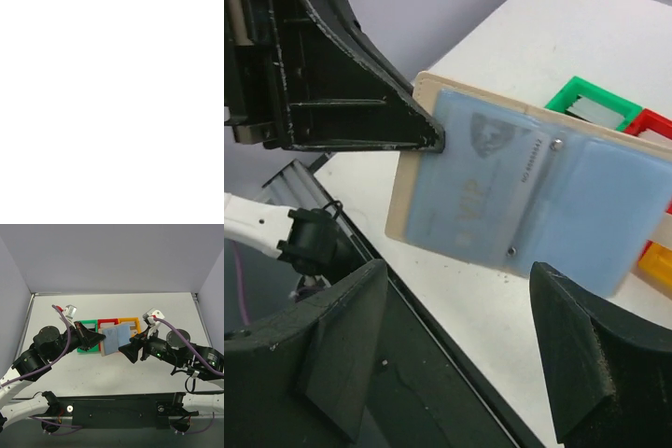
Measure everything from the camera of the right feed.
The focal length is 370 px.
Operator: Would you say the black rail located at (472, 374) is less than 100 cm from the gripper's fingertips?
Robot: yes
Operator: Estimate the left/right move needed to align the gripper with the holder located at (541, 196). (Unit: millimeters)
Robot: right: 45 mm
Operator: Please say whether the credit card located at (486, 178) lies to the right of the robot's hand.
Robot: yes
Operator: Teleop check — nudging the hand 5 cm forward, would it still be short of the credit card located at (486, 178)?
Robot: yes
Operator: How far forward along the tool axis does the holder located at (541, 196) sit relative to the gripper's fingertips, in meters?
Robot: ~0.059 m
